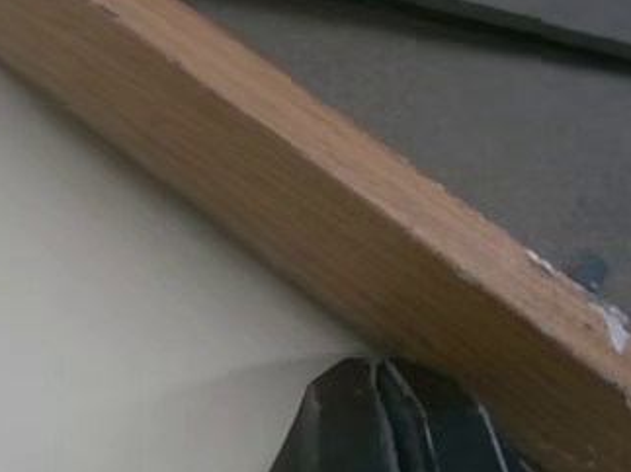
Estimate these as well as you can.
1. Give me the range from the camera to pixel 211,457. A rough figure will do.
92 mm
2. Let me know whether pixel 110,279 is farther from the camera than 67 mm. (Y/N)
Y
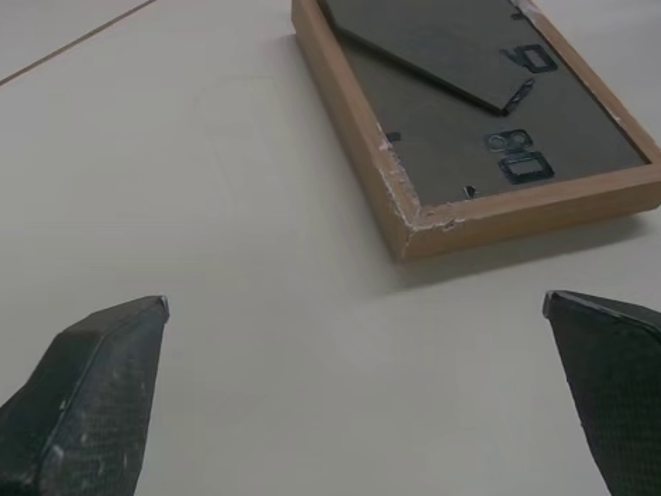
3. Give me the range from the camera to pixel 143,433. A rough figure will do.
83 mm
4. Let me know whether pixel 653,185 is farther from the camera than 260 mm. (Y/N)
N
